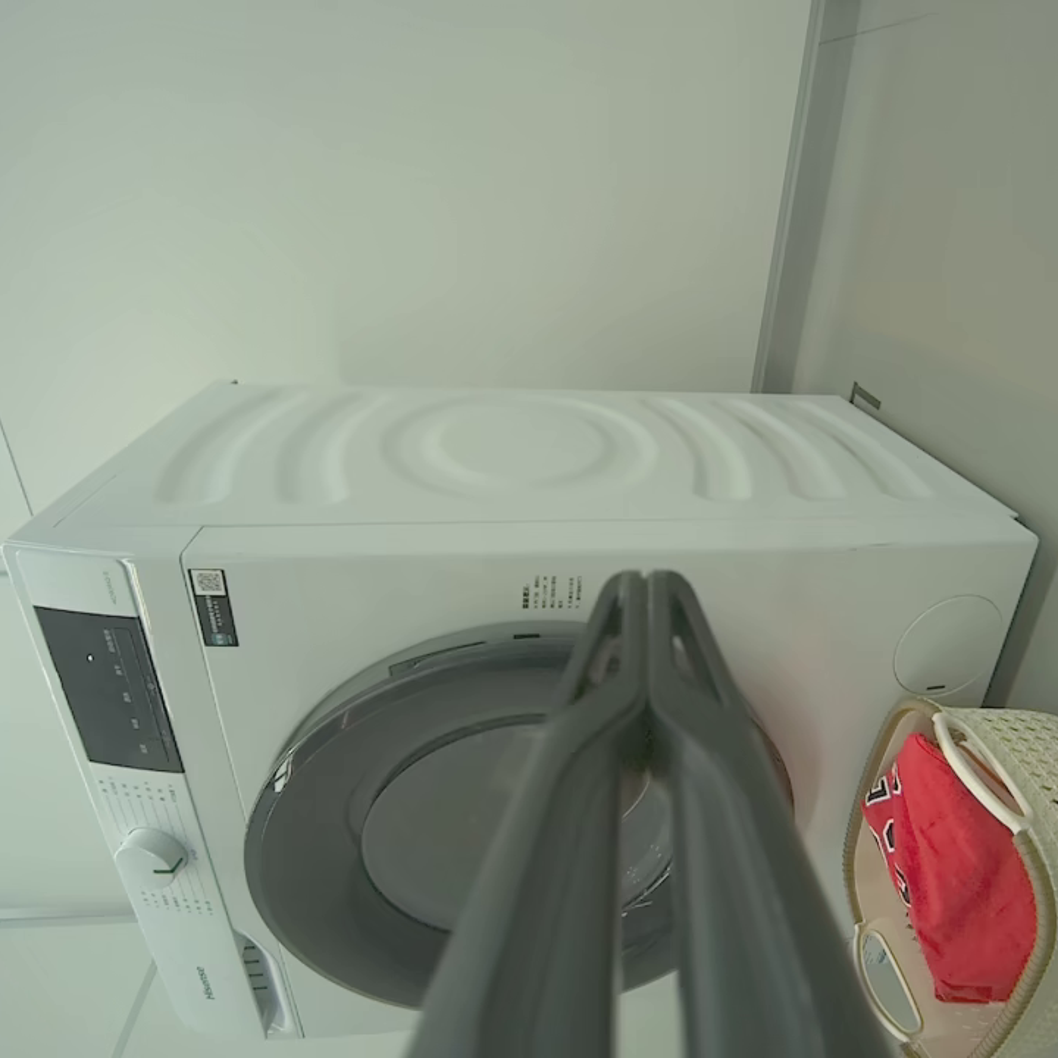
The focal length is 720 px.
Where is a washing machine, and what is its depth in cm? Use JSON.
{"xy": [310, 578], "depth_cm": 53.9}
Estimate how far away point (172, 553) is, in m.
0.522
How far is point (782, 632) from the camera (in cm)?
58.2
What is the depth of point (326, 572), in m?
0.539
